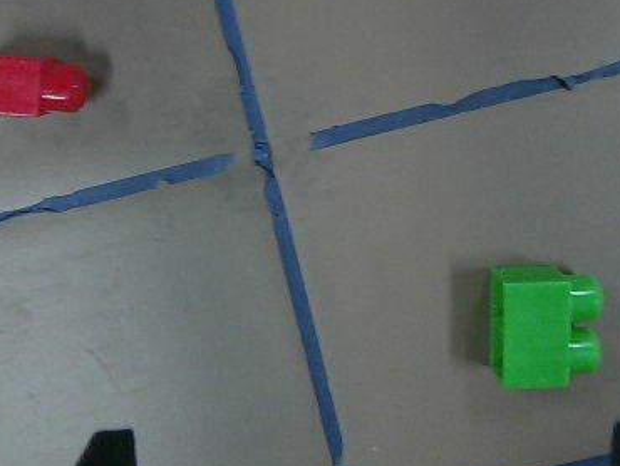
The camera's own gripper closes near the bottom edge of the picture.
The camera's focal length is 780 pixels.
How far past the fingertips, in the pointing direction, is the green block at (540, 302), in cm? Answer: ~27 cm
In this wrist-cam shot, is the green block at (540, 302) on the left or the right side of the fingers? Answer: Right
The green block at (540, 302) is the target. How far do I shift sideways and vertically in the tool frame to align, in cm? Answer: Right: 11 cm / down: 5 cm
